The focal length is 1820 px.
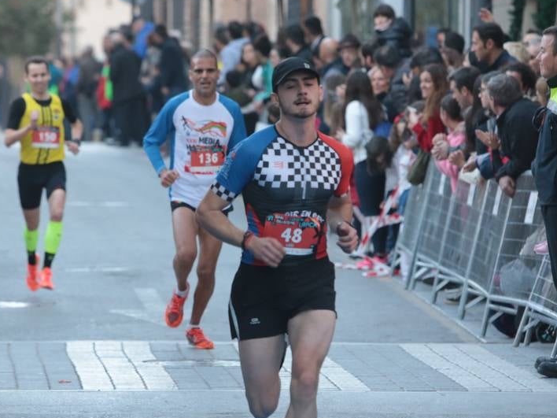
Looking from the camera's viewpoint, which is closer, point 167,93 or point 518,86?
point 518,86

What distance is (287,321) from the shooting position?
7531mm

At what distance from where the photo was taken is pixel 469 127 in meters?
14.8

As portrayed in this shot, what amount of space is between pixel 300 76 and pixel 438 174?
26.7ft

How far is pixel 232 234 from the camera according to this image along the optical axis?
7.57 meters

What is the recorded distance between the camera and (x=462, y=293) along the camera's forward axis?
46.3ft

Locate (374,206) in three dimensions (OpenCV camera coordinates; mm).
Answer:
(923, -23, 17608)

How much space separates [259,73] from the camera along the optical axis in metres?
24.9

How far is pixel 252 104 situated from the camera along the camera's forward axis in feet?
82.2

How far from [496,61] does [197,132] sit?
3.90 metres

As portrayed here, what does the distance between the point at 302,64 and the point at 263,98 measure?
1713 cm

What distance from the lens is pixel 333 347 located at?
12.6 meters

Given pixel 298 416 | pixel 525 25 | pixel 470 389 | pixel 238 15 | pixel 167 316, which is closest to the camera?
pixel 298 416

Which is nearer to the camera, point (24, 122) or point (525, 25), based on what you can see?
point (24, 122)

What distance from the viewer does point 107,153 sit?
32385 millimetres

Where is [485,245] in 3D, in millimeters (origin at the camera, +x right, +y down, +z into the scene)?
(1559, 279, 13775)

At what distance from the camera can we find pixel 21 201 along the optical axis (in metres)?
15.0

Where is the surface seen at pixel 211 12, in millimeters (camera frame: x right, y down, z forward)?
(-1449, -4235, 39286)

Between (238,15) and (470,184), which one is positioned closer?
(470,184)

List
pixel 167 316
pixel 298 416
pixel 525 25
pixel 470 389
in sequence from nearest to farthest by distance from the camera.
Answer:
pixel 298 416, pixel 470 389, pixel 167 316, pixel 525 25

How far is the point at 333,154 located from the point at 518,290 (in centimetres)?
549

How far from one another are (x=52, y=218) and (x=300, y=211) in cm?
790

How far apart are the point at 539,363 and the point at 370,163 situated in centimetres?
596
